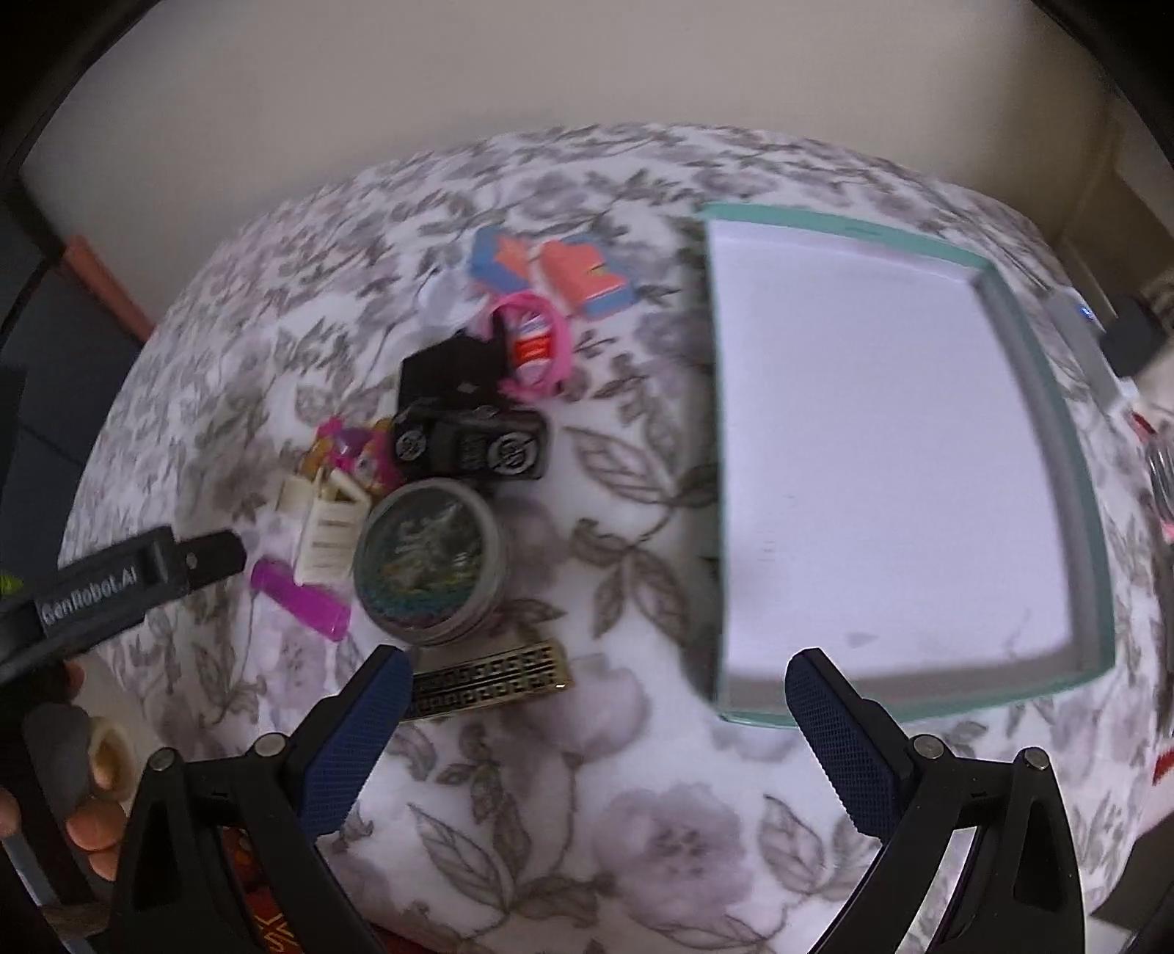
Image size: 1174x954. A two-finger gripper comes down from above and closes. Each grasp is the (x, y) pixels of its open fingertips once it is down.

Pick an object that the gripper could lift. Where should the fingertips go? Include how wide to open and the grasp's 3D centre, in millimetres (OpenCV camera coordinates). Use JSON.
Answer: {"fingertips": [[688, 517], [751, 511]], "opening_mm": 27, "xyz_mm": [52, -1, 185]}

